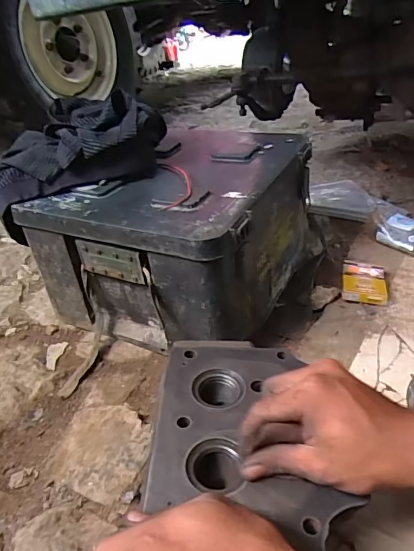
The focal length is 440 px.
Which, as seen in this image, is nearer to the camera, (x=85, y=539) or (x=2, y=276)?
(x=85, y=539)

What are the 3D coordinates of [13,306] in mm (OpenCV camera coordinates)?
(-371, 59, 837)

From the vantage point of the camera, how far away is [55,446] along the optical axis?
0.553 meters

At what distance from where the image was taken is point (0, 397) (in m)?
0.618

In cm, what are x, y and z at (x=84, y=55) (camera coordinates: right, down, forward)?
(-42.7, -76.9, 152.2)

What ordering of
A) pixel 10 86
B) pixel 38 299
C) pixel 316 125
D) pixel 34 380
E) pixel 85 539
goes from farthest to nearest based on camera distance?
pixel 316 125
pixel 10 86
pixel 38 299
pixel 34 380
pixel 85 539

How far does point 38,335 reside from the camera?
0.747 metres

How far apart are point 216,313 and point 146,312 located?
0.143 m

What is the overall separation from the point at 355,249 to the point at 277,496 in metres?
0.634

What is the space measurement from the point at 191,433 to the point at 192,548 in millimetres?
125

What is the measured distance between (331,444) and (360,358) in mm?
345

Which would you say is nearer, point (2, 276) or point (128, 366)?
point (128, 366)

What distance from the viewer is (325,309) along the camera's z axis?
0.708 metres

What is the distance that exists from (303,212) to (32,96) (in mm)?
959

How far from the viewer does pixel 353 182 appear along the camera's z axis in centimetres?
111.2

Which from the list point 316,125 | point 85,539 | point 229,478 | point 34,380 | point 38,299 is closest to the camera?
point 229,478

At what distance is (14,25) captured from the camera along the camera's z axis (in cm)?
124.7

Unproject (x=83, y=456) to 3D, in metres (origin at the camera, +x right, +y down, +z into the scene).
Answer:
(-0.146, 0.214, 0.515)

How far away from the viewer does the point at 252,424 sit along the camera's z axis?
1.077 ft

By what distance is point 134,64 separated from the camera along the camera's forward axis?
1781mm

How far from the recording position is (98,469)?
1.604 ft

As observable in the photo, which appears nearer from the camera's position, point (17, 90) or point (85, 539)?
point (85, 539)

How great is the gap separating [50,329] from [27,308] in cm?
9.9
